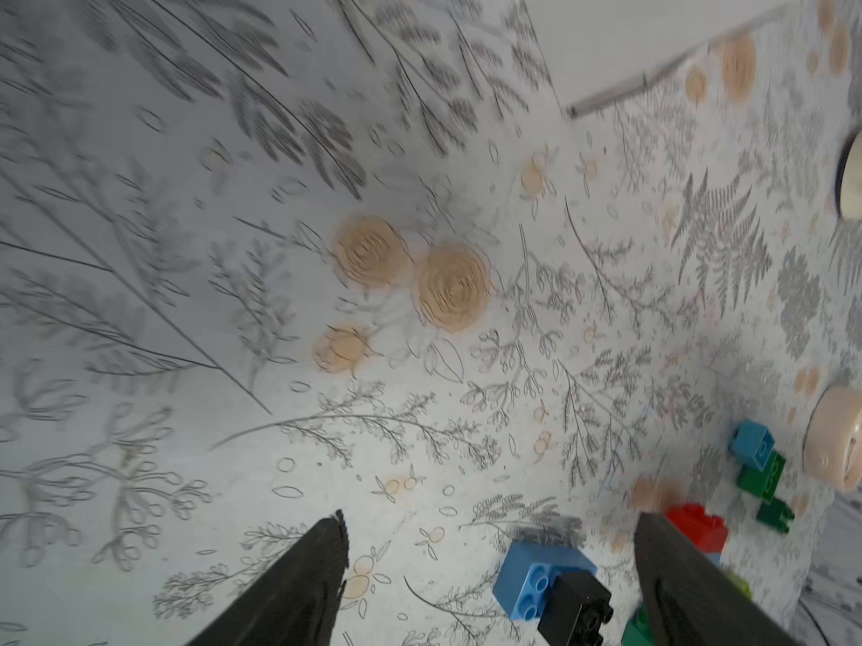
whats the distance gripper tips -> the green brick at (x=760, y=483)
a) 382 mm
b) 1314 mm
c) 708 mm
a)

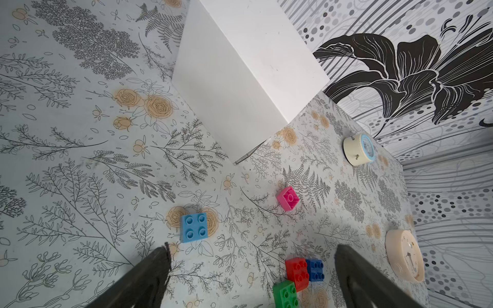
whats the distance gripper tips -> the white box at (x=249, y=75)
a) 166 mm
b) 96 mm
a)

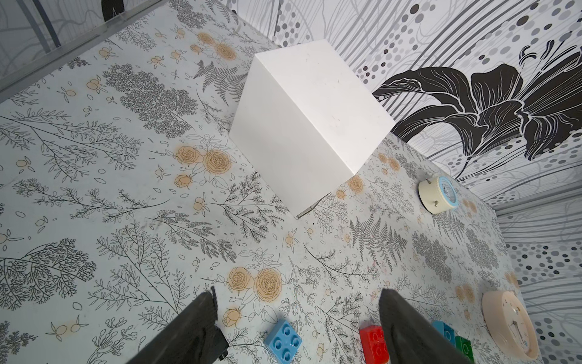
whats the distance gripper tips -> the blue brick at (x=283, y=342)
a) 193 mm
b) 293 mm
a)

